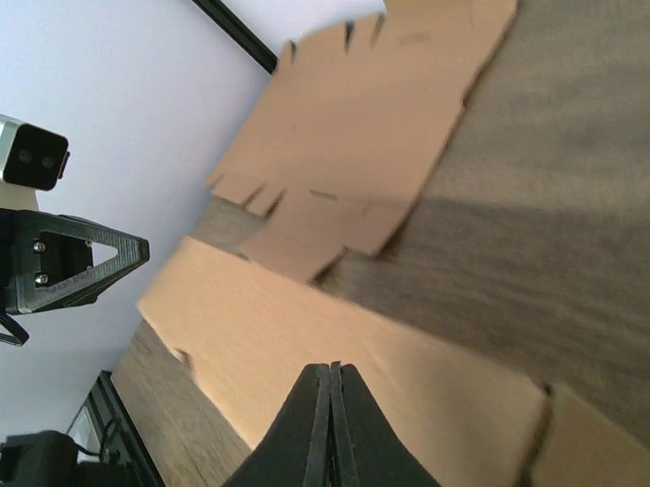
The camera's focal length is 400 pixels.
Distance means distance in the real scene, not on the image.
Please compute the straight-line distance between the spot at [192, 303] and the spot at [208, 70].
I get 72.5 centimeters.

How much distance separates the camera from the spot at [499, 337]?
28.5 centimeters.

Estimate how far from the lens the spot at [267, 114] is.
It's about 77.4 centimeters away.

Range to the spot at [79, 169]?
Estimated at 69.5 centimeters.

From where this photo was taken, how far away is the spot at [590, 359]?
It's roughly 24.2 centimeters from the lens.

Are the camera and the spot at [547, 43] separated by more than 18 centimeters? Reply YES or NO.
YES.

